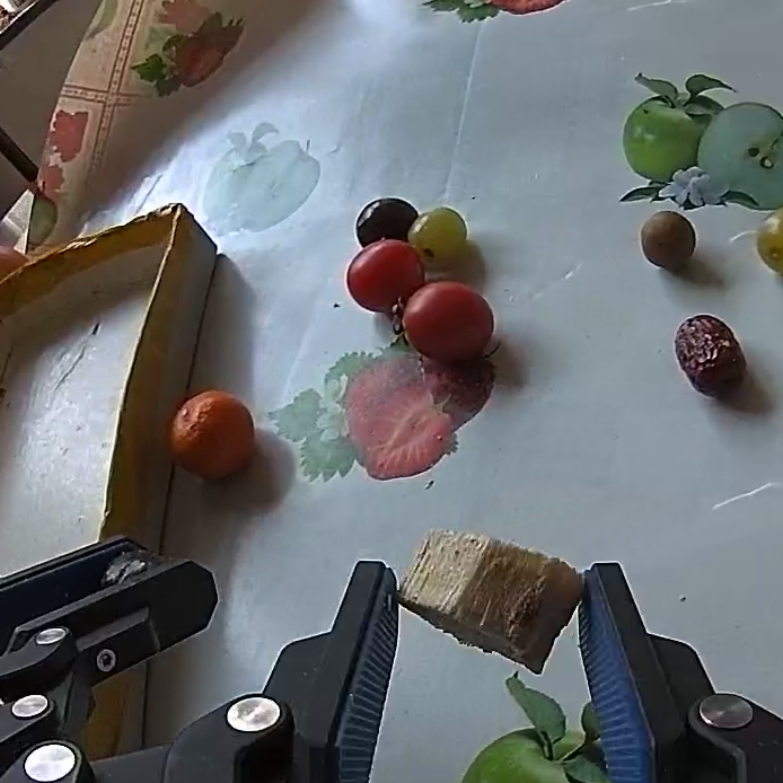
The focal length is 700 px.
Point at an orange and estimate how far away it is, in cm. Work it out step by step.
Position in the image: (211, 428)
Edge pixels: (212, 390), (212, 480)
Apparent size = 480 - 390 = 90 px
True size ≈ 3.5 cm
Depth = focal length × true size / apparent size = 700 × 3.5 / 90 = 27.2 cm
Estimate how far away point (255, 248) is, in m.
0.35
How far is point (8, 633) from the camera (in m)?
0.14
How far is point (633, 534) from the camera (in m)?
0.20
